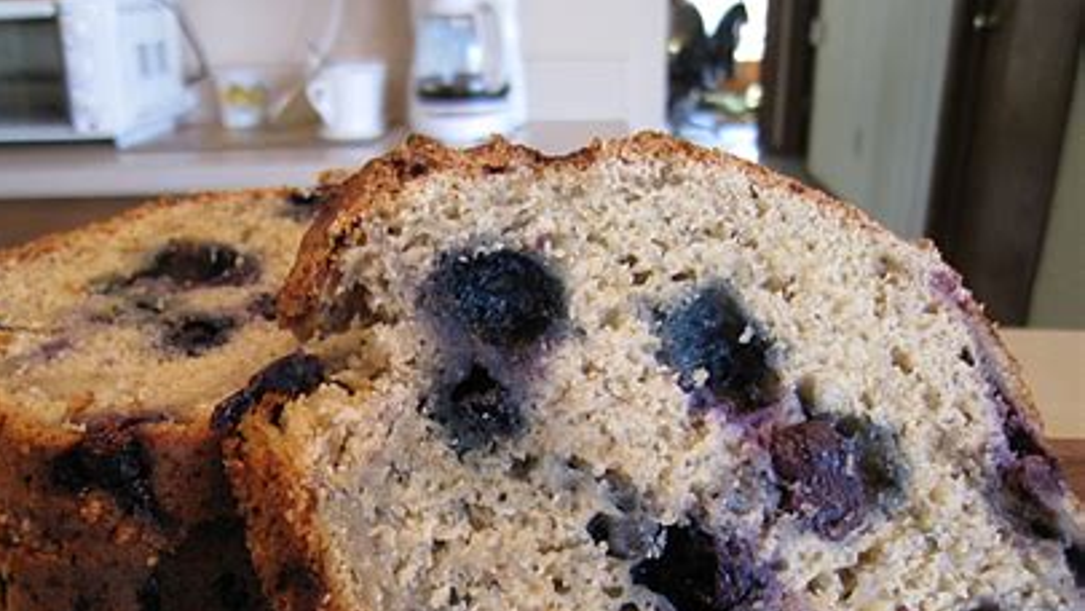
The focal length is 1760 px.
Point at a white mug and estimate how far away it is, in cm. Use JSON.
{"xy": [349, 100], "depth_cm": 222.0}
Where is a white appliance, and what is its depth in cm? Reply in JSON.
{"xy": [28, 68], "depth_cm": 228.4}
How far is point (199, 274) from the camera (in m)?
1.088
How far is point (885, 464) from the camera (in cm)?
94.8
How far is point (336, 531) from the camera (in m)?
0.835
